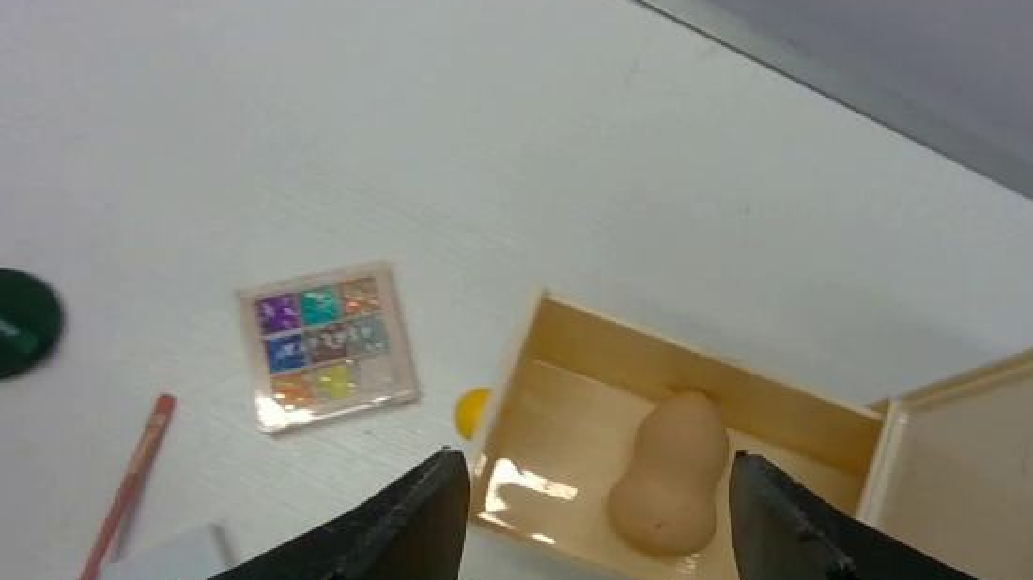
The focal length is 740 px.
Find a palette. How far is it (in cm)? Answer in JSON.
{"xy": [327, 348], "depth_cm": 35.1}
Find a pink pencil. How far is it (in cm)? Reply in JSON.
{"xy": [147, 447], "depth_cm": 32.9}
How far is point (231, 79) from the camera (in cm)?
37.6
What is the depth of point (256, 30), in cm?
38.4
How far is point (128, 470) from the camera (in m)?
0.326
